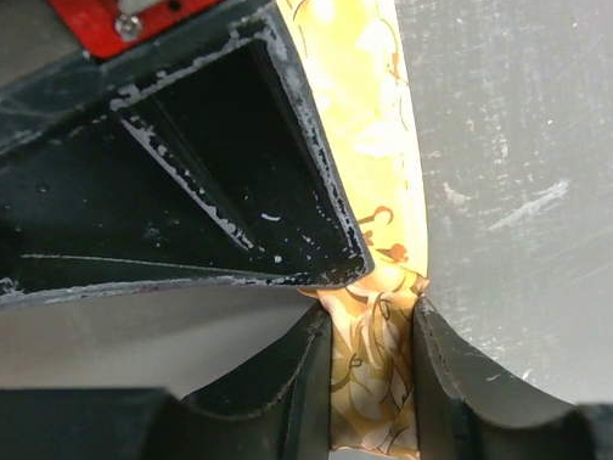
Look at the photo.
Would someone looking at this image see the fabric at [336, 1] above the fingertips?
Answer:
Yes
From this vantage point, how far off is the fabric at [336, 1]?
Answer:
5.2 inches
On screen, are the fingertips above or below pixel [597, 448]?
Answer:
Above
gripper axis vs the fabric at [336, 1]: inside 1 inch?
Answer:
No
